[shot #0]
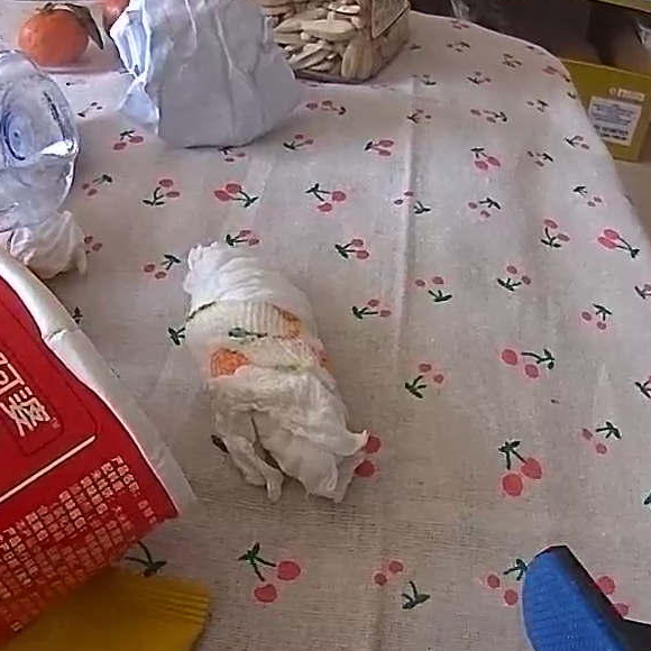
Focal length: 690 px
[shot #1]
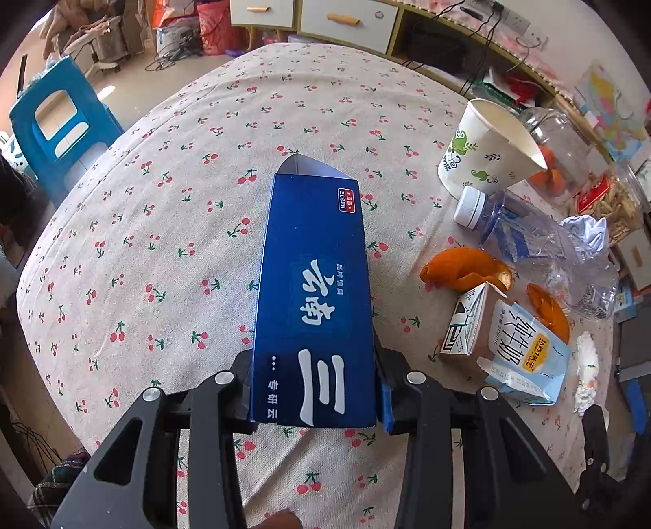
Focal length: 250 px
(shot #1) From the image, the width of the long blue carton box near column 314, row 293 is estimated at 4 cm.
